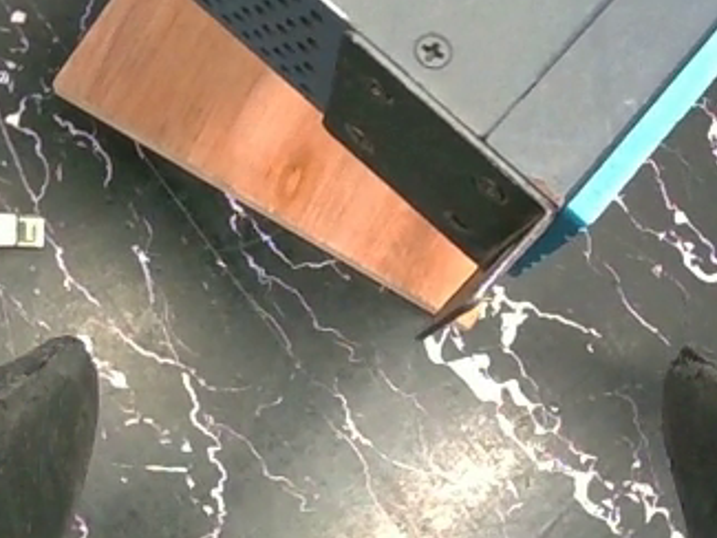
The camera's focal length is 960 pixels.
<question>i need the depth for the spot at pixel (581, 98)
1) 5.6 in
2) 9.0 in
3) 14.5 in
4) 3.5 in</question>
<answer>1</answer>
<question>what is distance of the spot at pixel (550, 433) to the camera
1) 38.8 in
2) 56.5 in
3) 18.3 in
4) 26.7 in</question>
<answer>3</answer>
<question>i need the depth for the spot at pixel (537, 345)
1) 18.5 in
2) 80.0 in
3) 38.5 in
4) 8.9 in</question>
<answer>1</answer>
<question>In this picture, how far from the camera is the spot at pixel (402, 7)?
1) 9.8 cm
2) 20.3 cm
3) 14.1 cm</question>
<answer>3</answer>
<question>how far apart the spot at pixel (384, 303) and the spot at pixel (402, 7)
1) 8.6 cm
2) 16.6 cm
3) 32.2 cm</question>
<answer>3</answer>
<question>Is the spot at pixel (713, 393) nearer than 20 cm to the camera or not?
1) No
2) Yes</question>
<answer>2</answer>
